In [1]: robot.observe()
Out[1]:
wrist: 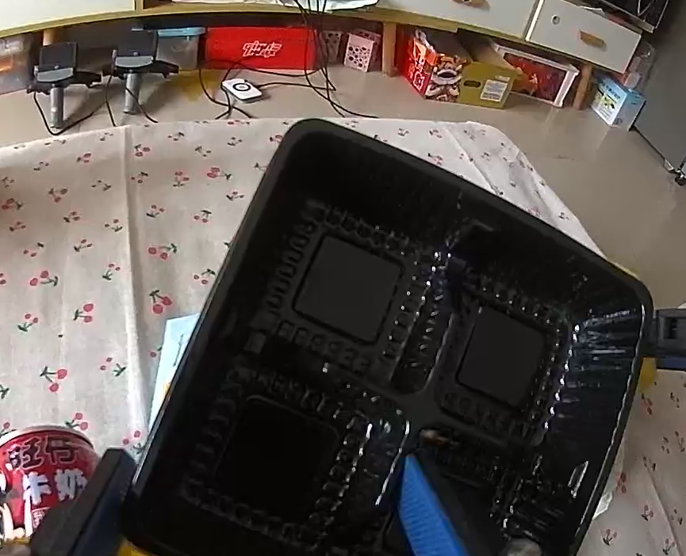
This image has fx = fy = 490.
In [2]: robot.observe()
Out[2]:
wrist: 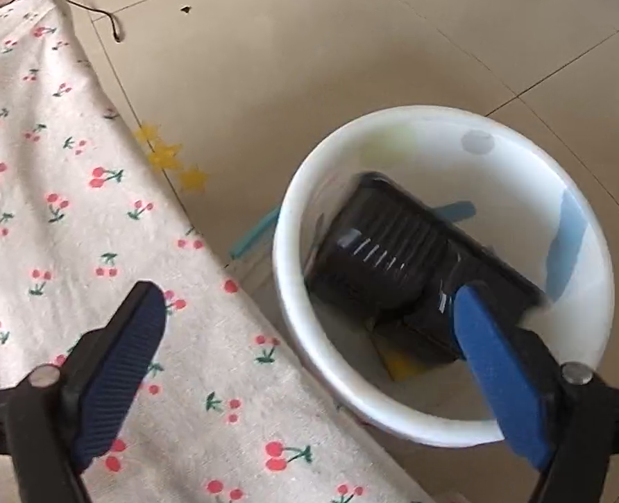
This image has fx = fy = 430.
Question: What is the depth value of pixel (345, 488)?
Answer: 14.6 cm

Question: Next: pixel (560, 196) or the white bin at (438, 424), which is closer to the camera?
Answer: the white bin at (438, 424)

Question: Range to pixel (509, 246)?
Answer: 28.8 cm

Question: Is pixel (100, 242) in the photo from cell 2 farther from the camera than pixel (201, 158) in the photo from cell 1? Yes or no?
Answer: no

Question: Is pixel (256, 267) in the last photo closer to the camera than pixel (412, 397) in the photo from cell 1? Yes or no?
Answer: no

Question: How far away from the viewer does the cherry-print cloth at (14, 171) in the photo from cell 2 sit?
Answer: 18.3 cm

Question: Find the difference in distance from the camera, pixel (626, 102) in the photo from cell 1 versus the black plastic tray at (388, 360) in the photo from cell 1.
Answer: 136.6 cm

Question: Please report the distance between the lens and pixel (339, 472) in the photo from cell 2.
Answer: 14.9 cm

